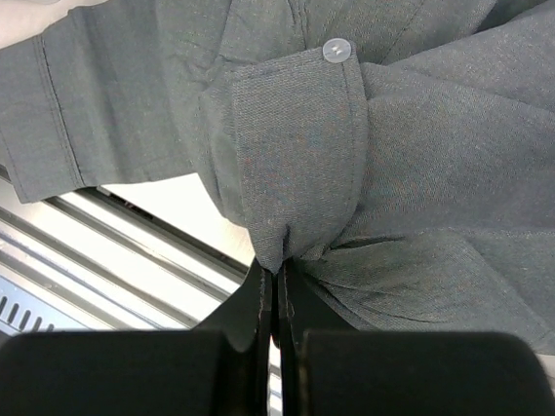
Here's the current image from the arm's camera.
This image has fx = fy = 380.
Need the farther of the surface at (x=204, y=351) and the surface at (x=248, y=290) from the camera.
The surface at (x=248, y=290)

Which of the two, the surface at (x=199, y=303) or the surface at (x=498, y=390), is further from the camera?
The surface at (x=199, y=303)

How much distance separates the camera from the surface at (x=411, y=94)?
0.142 meters

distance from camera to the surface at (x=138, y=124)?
0.274 meters

